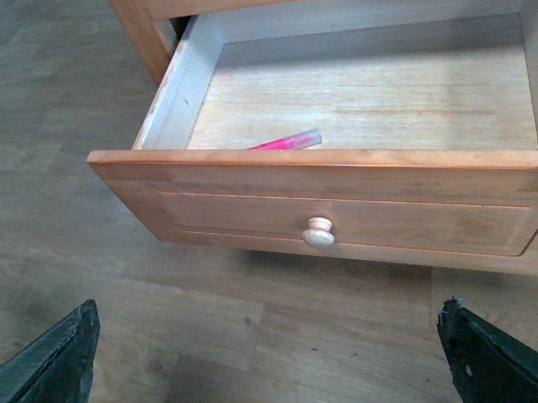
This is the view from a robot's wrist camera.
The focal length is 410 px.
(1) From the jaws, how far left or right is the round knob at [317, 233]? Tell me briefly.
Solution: Estimate: 6.0 cm to the right.
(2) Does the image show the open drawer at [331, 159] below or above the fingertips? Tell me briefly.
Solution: The open drawer at [331, 159] appears above the fingertips in the image.
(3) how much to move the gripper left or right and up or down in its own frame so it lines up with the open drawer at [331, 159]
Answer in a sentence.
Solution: It's 5.8 cm to the right and 2.9 cm down in the gripper's frame.
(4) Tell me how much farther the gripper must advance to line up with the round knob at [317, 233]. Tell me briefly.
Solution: 19.0 cm forward.
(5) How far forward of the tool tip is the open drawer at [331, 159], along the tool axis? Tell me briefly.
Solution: 17.0 cm along the approach axis.
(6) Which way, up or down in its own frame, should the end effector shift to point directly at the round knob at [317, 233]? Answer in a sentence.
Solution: To aim directly at the round knob at [317, 233], the end effector must shift, in its own frame, down.
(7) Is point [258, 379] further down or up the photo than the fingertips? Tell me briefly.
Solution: In the photo, point [258, 379] appears further down.
